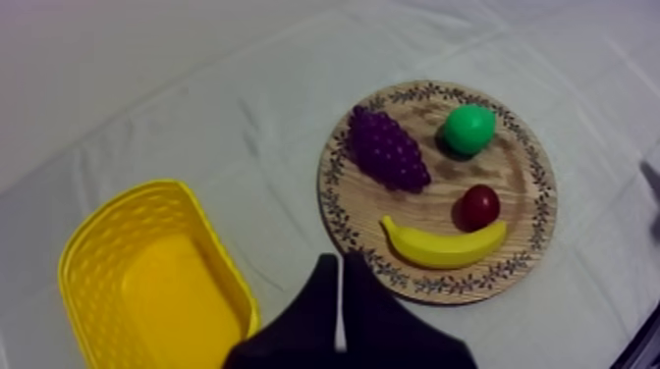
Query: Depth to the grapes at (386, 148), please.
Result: 46.0 cm
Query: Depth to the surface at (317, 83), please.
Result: 57.2 cm
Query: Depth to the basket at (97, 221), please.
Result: 37.4 cm
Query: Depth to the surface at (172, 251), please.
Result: 46.1 cm
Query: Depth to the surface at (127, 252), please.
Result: 43.7 cm
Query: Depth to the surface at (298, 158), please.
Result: 51.4 cm
